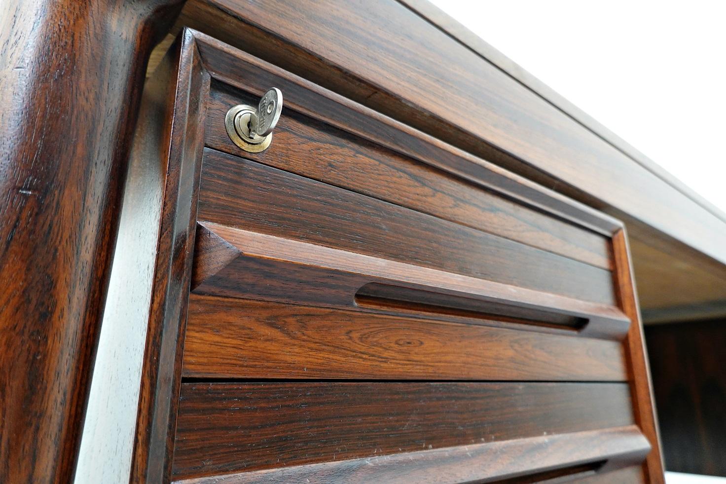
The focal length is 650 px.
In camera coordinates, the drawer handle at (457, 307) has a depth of 19 inches.
